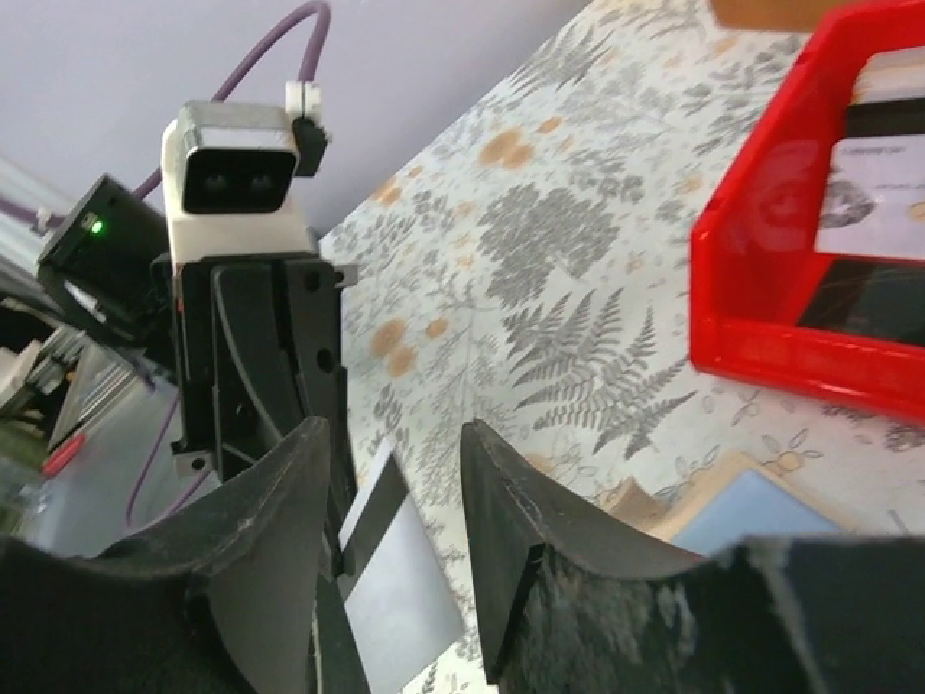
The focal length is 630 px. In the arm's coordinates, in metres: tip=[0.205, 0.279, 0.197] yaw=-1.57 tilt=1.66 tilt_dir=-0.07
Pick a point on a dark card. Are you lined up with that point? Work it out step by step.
Dark card: at (908, 304)
Spot straight below the gripper: (696, 664)
Gap right in the image ≈ 0.138 m
Gap up in the image ≈ 0.119 m
Image right, in the arm's axes = (cos(yaw), sin(yaw)) = (cos(-1.57), sin(-1.57)) = (0.001, -1.000)
Image up, in the arm's axes = (-sin(yaw), cos(yaw)) = (1.000, 0.001)
Move = gap right × image right + gap up × image up = 0.138 × (0.001, -1.000) + 0.119 × (1.000, 0.001) = (0.119, -0.138) m
Target = tip + move = (0.205, 0.279) + (0.119, -0.138) = (0.324, 0.141) m
Length of the move = √(0.119² + (-0.138)²) = 0.182 m
Lined up (within 0.02 m)? 0.182 ≥ 0.02, so no
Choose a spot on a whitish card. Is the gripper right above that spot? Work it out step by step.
Whitish card: at (919, 197)
Spot straight below the gripper: (696, 664)
Gap right in the image ≈ 0.166 m
Gap up in the image ≈ 0.157 m
Image right, in the arm's axes = (cos(yaw), sin(yaw)) = (cos(-1.57), sin(-1.57)) = (0.001, -1.000)
Image up, in the arm's axes = (-sin(yaw), cos(yaw)) = (1.000, 0.001)
Move = gap right × image right + gap up × image up = 0.166 × (0.001, -1.000) + 0.157 × (1.000, 0.001) = (0.157, -0.166) m
Target = tip + move = (0.205, 0.279) + (0.157, -0.166) = (0.362, 0.113) m
Length of the move = √(0.157² + (-0.166)²) = 0.228 m
Lined up (within 0.02 m)? 0.228 ≥ 0.02, so no
